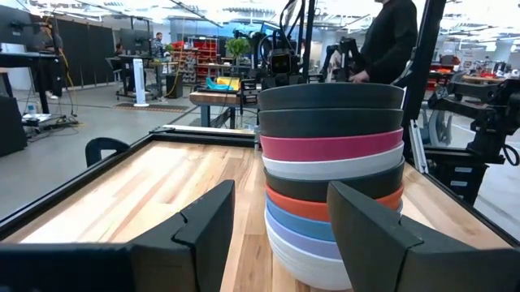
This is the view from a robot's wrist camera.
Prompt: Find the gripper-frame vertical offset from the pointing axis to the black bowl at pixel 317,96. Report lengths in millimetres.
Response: Up 22 millimeters

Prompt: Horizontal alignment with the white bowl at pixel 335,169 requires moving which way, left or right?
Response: Right

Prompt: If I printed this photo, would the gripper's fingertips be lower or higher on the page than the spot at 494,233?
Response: Higher

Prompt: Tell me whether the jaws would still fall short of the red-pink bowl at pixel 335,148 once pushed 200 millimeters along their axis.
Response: No

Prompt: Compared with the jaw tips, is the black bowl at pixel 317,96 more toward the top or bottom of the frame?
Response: Top

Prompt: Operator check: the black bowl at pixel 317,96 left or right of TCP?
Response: Right

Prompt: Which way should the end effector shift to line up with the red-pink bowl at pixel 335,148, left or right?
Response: Right

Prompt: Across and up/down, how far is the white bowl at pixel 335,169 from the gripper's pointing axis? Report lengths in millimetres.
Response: Right 50 millimeters, down 36 millimeters

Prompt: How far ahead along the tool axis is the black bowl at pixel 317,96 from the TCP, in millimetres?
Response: Around 122 millimeters

